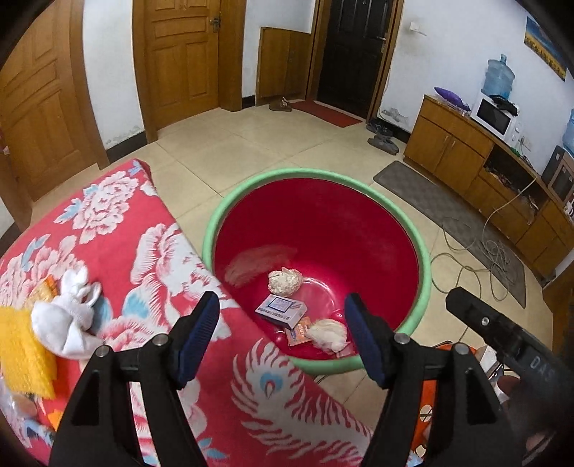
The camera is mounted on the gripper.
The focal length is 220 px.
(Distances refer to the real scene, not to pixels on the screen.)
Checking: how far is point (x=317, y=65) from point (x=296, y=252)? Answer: About 2.60 m.
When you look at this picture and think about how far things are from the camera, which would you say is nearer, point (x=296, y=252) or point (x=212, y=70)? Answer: Point (x=296, y=252).
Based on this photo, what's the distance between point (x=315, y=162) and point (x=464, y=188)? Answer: About 1.11 m.
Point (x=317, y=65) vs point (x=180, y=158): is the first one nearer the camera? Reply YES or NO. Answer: NO.
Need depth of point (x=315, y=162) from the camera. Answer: About 1.33 m.
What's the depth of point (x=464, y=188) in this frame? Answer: About 1.16 m.
